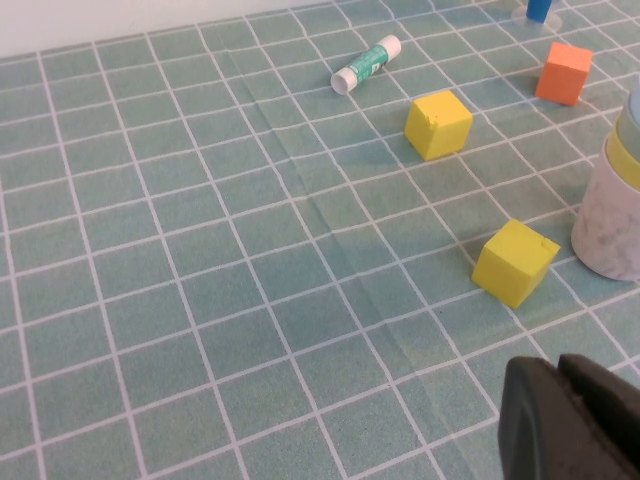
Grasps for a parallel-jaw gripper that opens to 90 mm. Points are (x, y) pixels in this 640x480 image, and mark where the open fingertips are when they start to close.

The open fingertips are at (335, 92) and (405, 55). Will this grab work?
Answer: Yes

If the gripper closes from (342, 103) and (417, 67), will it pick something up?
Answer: No

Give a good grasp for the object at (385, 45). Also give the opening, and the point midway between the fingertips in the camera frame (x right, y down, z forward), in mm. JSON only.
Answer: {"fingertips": [[345, 57], [394, 81]], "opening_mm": 54, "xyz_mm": [42, -161, 549]}

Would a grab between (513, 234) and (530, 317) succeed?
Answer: Yes

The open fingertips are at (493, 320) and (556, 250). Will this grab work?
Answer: No

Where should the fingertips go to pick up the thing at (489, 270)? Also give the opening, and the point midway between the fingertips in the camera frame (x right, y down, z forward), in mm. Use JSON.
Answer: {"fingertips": [[473, 248], [549, 299]], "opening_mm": 58, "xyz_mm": [124, 16, 402]}

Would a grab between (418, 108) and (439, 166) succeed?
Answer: Yes

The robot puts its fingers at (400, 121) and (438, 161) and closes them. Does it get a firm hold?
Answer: Yes

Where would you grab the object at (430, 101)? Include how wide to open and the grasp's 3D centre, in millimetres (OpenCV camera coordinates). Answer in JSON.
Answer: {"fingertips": [[393, 133], [477, 141]], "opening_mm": 67, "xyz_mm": [90, -88, 487]}

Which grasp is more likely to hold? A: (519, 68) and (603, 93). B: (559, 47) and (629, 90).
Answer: A

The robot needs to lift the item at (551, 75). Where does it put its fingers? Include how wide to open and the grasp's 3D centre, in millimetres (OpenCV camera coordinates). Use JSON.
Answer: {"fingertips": [[526, 75], [592, 91]], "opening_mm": 58, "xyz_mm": [209, -146, 543]}

